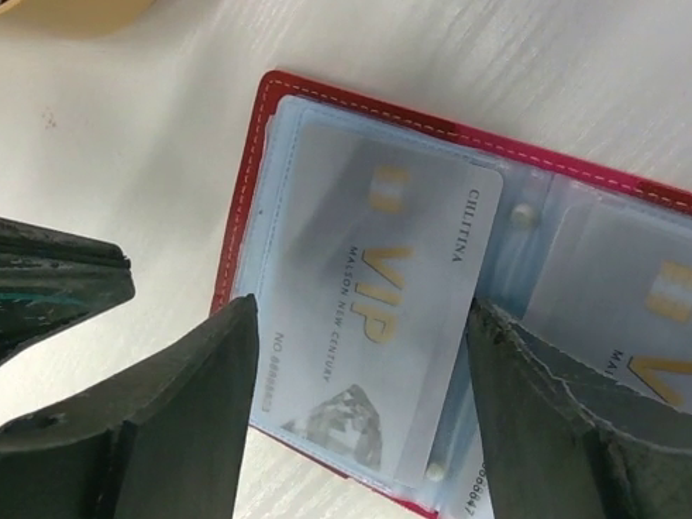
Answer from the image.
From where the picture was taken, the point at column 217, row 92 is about 0.179 metres away.
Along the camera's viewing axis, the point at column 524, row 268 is 0.140 metres out.
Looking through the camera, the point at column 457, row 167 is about 0.144 metres away.
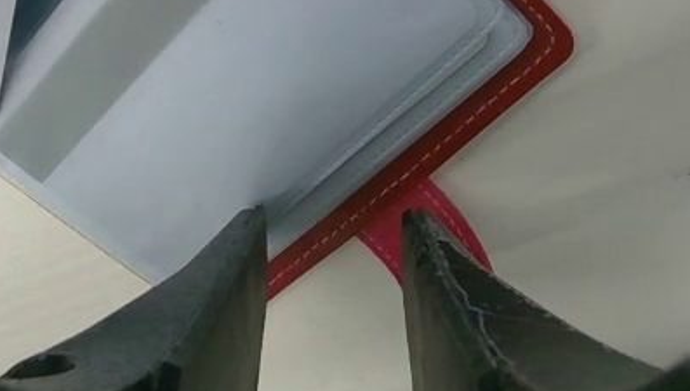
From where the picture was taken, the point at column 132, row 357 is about 0.077 metres away.
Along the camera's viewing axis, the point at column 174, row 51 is 0.136 metres out.
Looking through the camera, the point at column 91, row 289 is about 0.182 metres away.
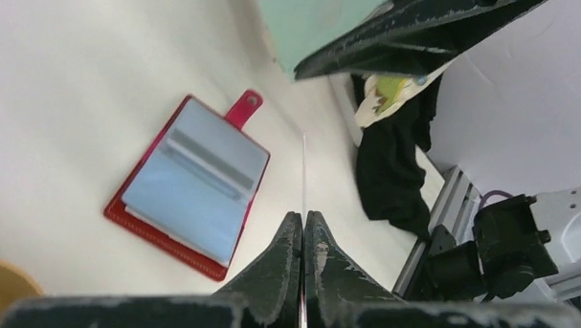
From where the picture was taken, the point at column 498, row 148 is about 0.712 metres away.
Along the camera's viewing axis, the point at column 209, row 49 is 0.473 metres out.
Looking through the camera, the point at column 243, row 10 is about 0.563 metres away.
